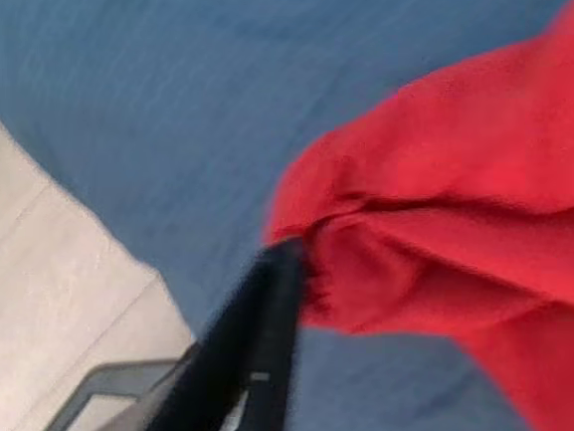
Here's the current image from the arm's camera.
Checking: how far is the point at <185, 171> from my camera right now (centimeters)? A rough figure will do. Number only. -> 24
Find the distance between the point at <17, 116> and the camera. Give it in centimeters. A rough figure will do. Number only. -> 28
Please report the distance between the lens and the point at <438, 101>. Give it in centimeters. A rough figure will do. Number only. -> 16
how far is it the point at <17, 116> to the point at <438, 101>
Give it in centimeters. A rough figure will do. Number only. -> 19
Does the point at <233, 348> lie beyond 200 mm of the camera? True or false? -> false
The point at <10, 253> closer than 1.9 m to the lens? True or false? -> true
